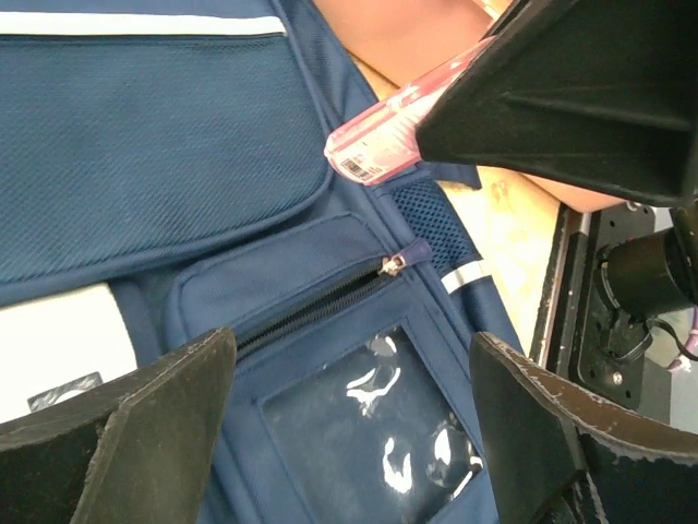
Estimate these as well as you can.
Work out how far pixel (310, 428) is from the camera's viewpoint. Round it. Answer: Roughly 20 centimetres
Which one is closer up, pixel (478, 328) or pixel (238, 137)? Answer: Pixel (238, 137)
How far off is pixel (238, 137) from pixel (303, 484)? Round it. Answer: Roughly 16 centimetres
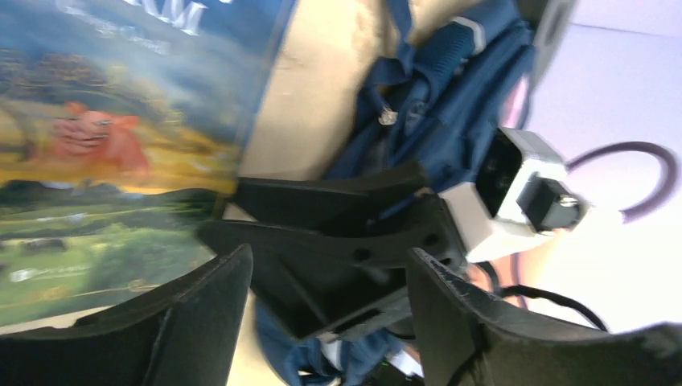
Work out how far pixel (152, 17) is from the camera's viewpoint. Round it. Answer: Roughly 13 centimetres
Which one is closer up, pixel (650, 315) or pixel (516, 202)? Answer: Pixel (516, 202)
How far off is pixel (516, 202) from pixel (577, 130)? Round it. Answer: Roughly 71 centimetres
